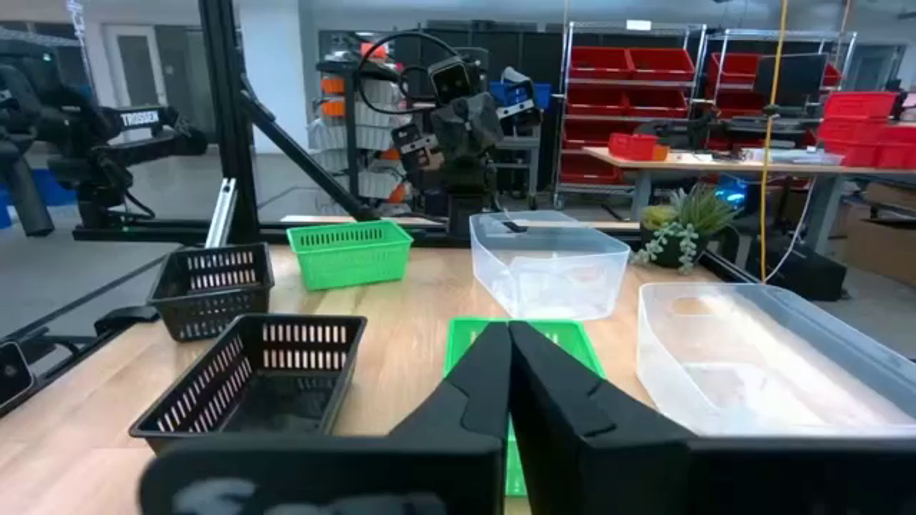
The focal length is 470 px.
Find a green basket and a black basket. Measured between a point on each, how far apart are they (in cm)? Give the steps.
Green basket: at (351, 255), depth: about 56.6 cm
Black basket: at (205, 301), depth: about 43.5 cm
Difference in the image plane: about 11.6 cm
Depth difference = 56.6 - 43.5 = 13.1 cm
Straight-line distance = sqrt(difference in the image plane^2 + depth difference^2) = sqrt(11.6^2 + 13.1^2) = 17.5 cm
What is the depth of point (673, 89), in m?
3.514
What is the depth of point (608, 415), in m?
0.064
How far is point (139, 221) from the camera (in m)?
0.770
